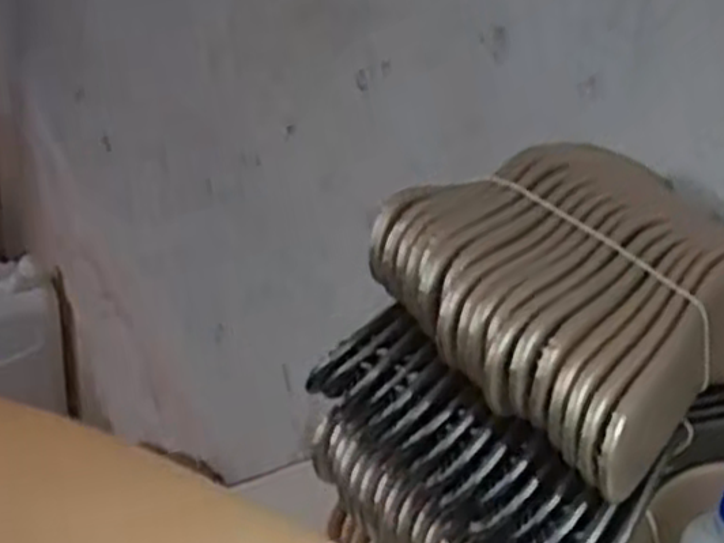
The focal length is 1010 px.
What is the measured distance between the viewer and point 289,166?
1022 millimetres

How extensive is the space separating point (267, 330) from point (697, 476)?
0.733 meters

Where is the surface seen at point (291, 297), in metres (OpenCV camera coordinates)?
(-0.081, 0.030, 1.177)

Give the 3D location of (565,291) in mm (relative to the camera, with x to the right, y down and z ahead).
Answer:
(93, 9, 457)

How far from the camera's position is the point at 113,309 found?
1421mm

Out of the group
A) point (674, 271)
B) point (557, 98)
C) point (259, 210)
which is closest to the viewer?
point (674, 271)

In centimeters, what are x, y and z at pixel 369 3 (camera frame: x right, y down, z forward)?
(0.7, -23.1, 87.1)

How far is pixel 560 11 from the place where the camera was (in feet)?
2.147

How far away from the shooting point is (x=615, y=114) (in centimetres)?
64.9

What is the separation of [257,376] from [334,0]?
559mm

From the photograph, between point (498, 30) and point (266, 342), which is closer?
point (498, 30)

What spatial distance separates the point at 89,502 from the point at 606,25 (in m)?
0.493

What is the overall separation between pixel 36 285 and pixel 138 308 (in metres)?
0.413

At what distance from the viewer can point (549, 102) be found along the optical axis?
68.9 cm

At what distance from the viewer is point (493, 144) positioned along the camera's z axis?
75.2cm

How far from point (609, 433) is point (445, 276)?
0.353 feet

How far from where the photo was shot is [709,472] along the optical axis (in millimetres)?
557

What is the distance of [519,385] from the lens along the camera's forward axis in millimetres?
429

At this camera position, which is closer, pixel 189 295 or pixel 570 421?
pixel 570 421

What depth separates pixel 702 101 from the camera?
0.604 meters

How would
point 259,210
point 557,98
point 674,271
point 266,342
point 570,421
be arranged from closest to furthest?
point 570,421 < point 674,271 < point 557,98 < point 259,210 < point 266,342

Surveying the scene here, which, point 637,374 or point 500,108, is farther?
point 500,108

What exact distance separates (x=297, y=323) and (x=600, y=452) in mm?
810
